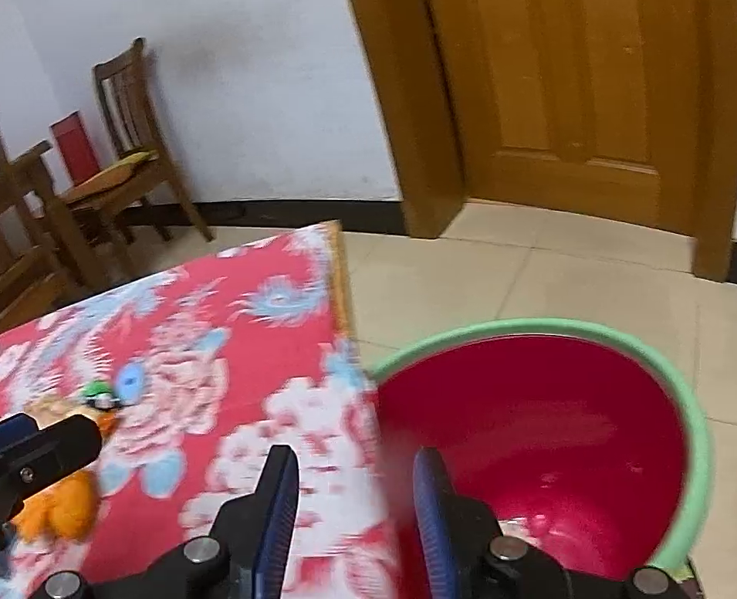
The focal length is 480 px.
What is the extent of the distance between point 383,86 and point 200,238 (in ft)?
3.741

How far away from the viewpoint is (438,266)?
1.373m

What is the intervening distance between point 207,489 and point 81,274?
1393 mm

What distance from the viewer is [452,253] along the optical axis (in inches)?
55.49

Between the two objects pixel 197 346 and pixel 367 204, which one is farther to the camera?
pixel 367 204

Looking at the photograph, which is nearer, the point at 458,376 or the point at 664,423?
the point at 664,423

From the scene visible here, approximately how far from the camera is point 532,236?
1370mm

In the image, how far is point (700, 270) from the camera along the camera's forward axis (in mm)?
1046

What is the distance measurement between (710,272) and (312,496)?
1240 mm

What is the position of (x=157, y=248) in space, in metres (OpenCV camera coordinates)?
(-0.988, -0.251, 2.068)

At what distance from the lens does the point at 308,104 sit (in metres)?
1.428

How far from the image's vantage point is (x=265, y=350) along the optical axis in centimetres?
34.6

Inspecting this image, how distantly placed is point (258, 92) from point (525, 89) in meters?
0.871

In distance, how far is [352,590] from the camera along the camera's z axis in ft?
0.611

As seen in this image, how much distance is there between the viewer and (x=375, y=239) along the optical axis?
5.187ft

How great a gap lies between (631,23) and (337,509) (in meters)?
1.325

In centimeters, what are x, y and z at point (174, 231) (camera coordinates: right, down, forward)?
(-93.1, -33.9, 214.9)

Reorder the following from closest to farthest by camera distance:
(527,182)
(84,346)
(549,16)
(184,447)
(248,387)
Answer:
(184,447) → (248,387) → (84,346) → (549,16) → (527,182)

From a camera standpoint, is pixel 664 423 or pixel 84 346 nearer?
pixel 664 423

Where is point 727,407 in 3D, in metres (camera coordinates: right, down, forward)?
(0.733, 0.202, 0.744)

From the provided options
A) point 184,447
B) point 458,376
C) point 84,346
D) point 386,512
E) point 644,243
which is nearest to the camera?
point 386,512

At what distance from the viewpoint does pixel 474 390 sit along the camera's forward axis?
37.1 cm

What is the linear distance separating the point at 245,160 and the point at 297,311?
1.515m
